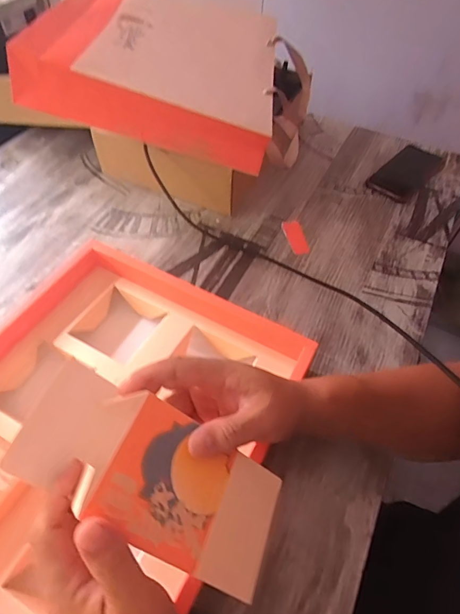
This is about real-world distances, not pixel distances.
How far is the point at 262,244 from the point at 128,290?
21.9 cm

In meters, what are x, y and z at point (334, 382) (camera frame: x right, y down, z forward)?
(0.096, 0.069, 0.358)

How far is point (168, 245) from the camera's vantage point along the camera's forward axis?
59.1 centimetres

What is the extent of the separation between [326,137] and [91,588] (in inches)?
31.64

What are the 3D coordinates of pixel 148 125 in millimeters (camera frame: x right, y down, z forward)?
(-110, -245, 527)

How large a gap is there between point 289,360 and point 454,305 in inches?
46.91

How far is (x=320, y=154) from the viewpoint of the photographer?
75.5 cm

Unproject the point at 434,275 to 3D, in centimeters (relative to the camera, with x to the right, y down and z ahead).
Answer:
(29.9, -4.6, 57.5)

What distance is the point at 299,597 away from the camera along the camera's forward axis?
346 millimetres

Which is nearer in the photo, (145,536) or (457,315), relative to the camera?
(145,536)

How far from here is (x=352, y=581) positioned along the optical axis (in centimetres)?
35.3

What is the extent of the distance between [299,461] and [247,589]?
0.165 m

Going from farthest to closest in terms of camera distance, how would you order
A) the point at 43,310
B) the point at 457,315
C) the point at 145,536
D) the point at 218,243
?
the point at 457,315
the point at 218,243
the point at 43,310
the point at 145,536

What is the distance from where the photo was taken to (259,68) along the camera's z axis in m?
0.736

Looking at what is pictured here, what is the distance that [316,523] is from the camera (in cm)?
38.3

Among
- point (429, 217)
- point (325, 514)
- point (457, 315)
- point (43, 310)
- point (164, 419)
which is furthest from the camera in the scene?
point (457, 315)

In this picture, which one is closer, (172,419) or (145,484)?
(145,484)

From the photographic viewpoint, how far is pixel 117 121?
1.732ft

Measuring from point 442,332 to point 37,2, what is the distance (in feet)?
5.100

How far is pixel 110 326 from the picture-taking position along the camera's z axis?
51.3 cm

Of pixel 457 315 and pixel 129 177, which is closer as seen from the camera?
pixel 129 177

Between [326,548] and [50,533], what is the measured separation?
257mm

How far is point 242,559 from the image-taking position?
271 mm
